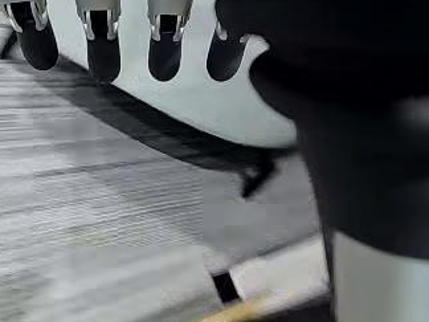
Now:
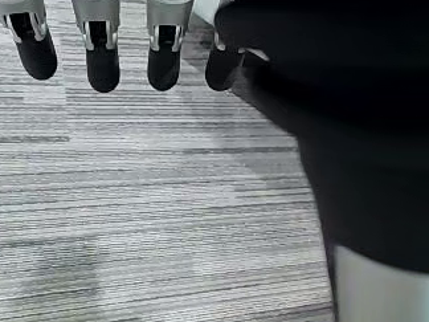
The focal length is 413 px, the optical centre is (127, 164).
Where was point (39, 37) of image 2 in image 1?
on the gripper
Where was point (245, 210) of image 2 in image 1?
[103, 226]
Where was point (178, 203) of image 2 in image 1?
[31, 230]
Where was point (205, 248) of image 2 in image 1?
[62, 271]
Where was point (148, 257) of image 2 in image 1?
[0, 292]
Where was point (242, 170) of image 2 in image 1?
[99, 187]
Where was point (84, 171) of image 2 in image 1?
out of view
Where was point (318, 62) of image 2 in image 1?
on the gripper
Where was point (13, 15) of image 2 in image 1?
on the gripper
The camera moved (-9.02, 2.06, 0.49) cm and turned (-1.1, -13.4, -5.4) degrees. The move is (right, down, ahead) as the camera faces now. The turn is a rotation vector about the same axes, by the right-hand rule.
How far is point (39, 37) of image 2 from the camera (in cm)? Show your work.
In image 1: it moves with the camera, so can't triangulate
Depth ~ 15.6 cm
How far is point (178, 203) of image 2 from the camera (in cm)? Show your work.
In image 1: (31, 230)
Lens distortion: small
Without the rotation = (31, 230) rotated by (1.1, 13.4, 5.4) degrees = (124, 216)
Shift in x = 124 - 178 = -54 px
Pixels from centre = 124 - 127 = -3 px
Depth = (focal length * move right - pixels from centre * move ahead) / shift = (413 * (-9.02) - (-3) * 0.49) / (-54) = (-3725.26 - (-1.47)) / (-54) = -3723.79 / (-54) = 69.0 cm
